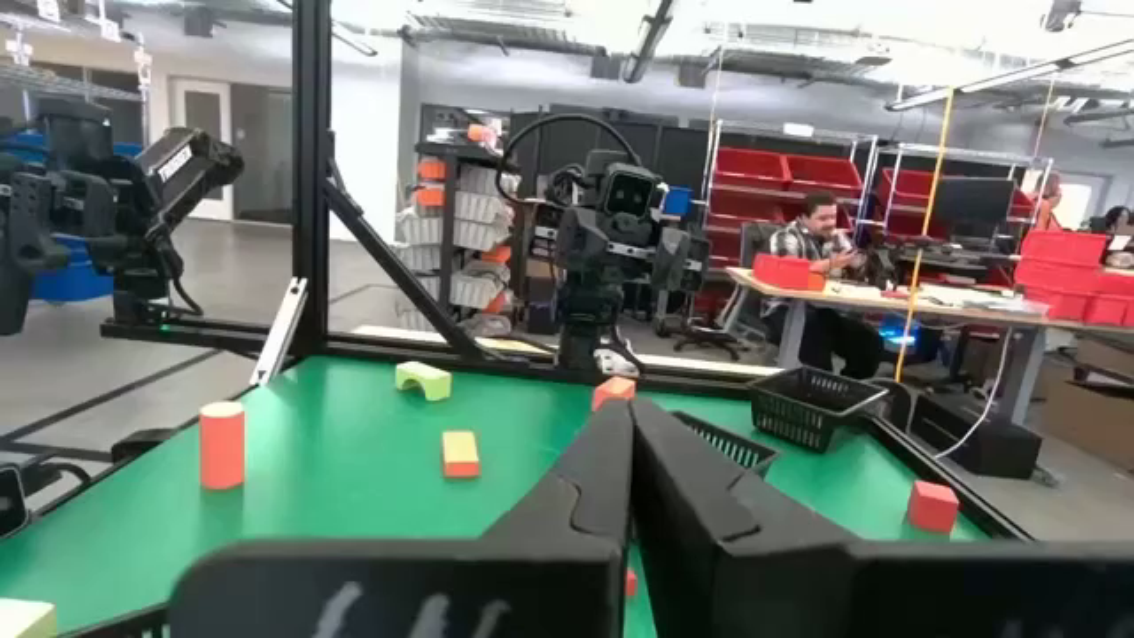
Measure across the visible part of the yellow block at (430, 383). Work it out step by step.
Real span ≈ 7.0 cm
Opposite edges: (395, 371), (450, 390)
Span in pixels = √((450 - 395)² + (390 - 371)²) = 58 px
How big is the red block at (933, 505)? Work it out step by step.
Real span ≈ 3.8 cm
Opposite edges: (928, 528), (938, 485)
Span in pixels = √((938 - 928)² + (528 - 485)²) = 44 px
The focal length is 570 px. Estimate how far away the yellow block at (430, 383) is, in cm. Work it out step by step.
Depth = focal length · real span / span in pixels = 570 · 7.0 / 58 = 68.8 cm
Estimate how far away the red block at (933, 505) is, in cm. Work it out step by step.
Depth = focal length · real span / span in pixels = 570 · 3.8 / 44 = 49.2 cm
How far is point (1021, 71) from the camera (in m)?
4.302
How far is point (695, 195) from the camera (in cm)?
459.1
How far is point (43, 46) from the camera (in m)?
3.580
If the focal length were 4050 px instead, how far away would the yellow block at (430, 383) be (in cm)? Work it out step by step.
Depth = focal length · real span / span in pixels = 4050 · 7.0 / 58 = 488.8 cm
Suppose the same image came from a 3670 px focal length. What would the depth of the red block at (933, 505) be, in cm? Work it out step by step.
Depth = focal length · real span / span in pixels = 3670 · 3.8 / 44 = 317.0 cm
